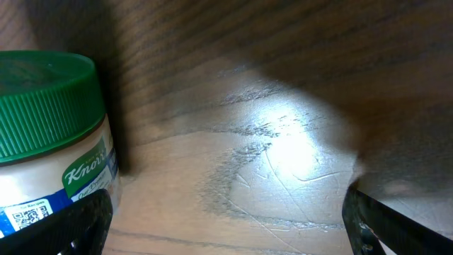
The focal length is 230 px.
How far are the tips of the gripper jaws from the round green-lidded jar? Roughly 66 mm.
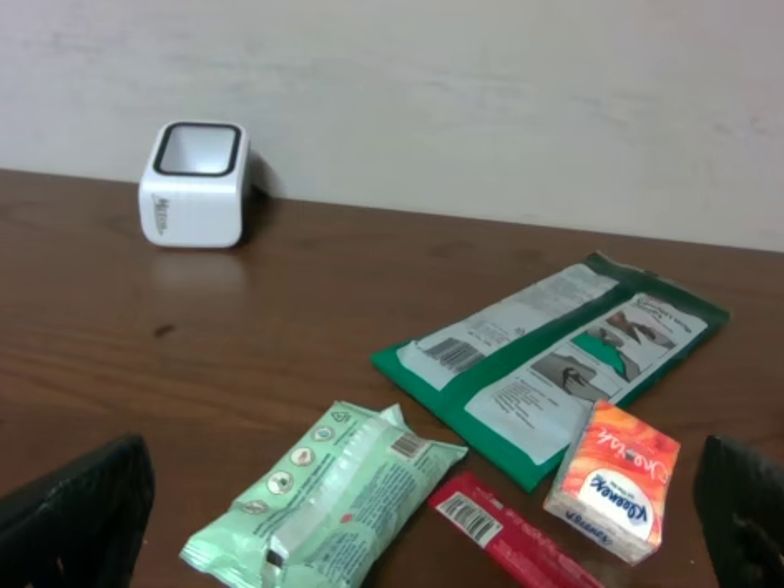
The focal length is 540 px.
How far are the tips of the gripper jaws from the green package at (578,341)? Roughly 326 mm.
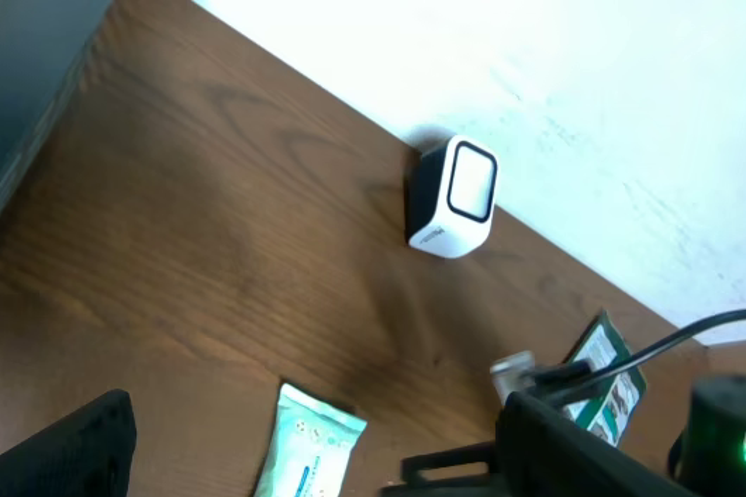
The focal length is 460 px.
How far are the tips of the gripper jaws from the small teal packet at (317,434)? Roughly 336 mm.
